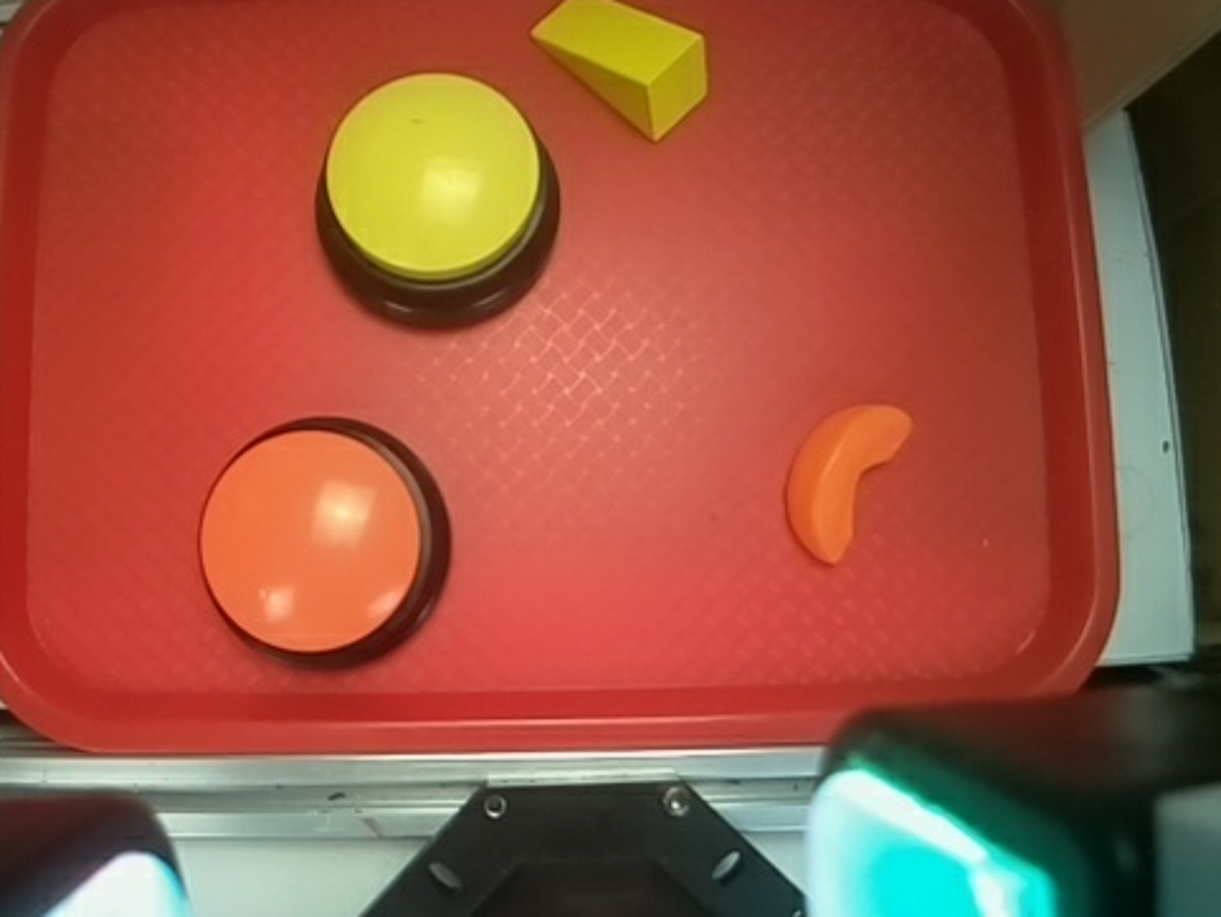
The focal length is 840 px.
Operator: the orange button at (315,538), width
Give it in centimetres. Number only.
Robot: 7.8
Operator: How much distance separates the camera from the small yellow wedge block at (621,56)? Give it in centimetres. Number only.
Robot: 29.3
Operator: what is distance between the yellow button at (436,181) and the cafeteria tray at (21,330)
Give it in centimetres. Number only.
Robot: 16.5
